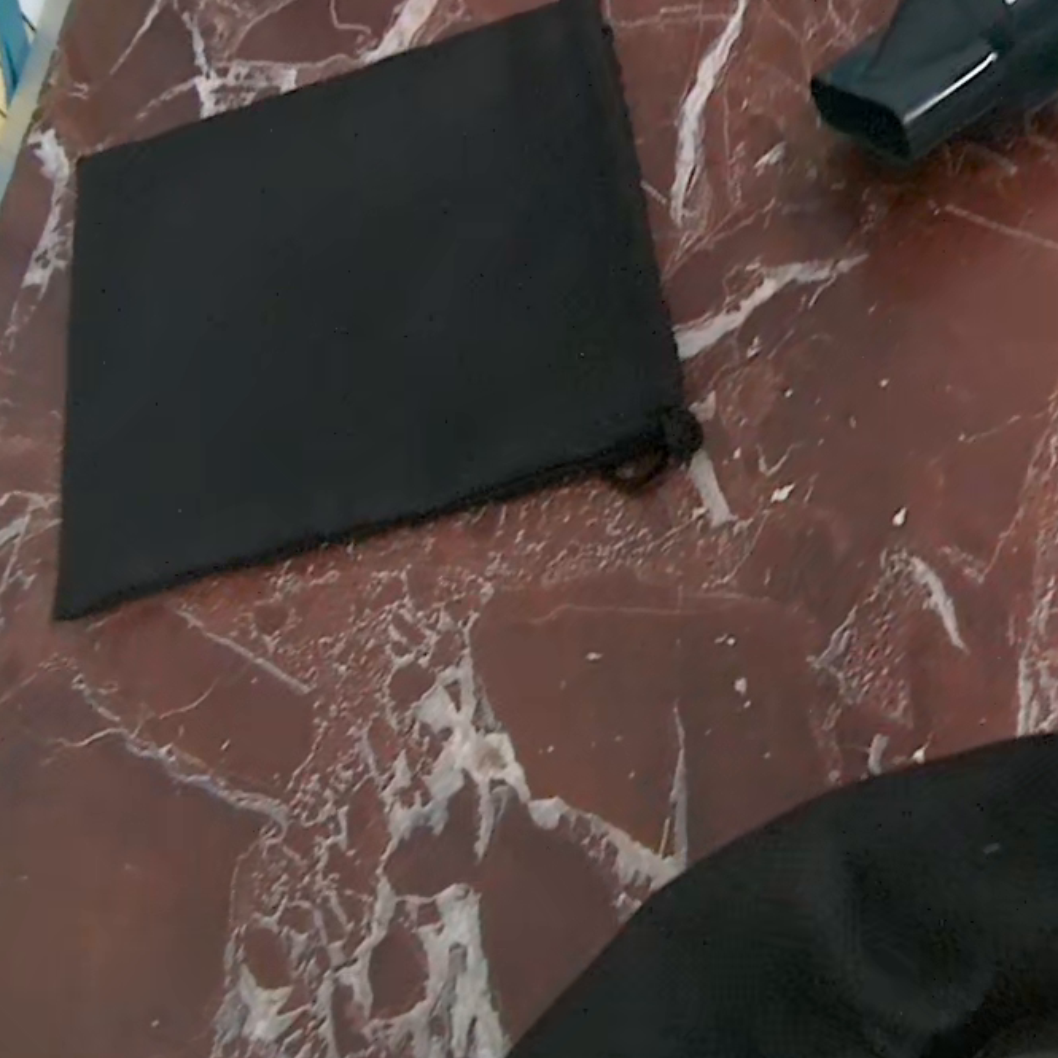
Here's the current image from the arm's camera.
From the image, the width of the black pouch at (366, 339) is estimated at 24.5 cm.
